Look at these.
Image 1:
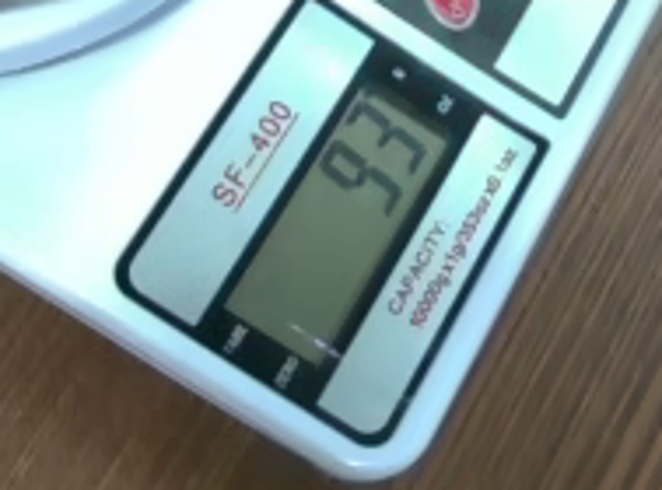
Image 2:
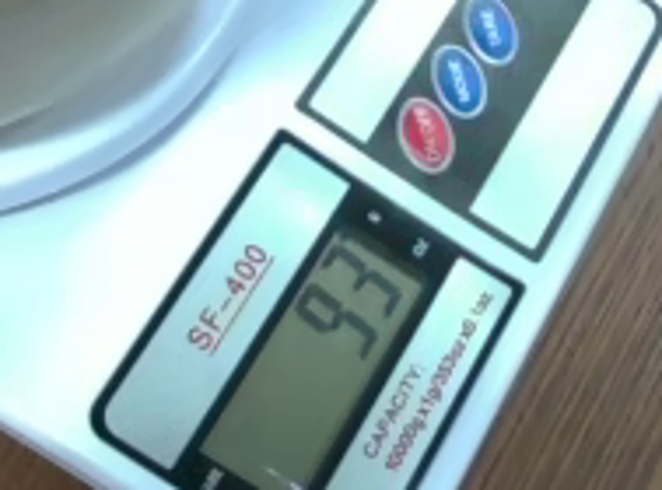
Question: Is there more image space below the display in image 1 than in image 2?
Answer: yes

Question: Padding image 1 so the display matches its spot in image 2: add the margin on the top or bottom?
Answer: top

